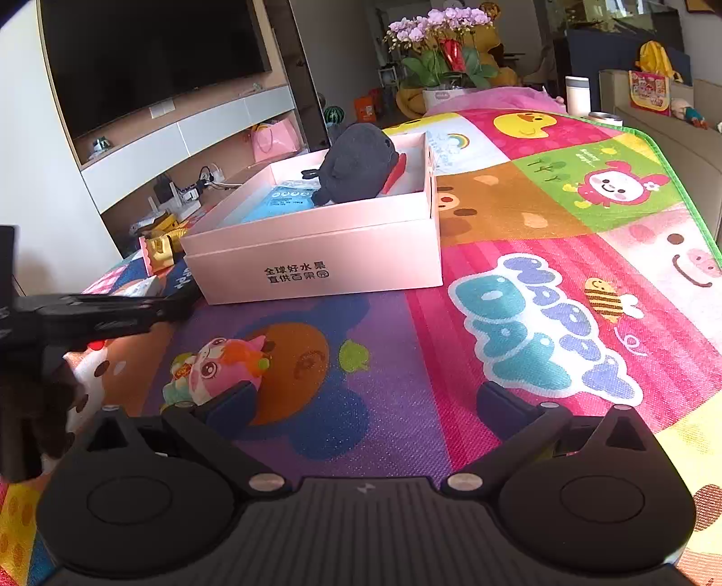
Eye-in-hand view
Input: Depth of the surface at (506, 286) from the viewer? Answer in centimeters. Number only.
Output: 21.1
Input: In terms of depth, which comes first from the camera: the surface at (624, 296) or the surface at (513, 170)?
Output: surface at (624, 296)
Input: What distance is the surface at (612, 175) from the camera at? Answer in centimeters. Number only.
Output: 31.4
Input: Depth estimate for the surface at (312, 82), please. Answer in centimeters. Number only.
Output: 231.9
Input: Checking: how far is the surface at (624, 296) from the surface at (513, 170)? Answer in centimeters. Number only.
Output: 25.7
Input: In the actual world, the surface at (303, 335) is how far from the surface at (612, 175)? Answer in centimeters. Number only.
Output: 40.4
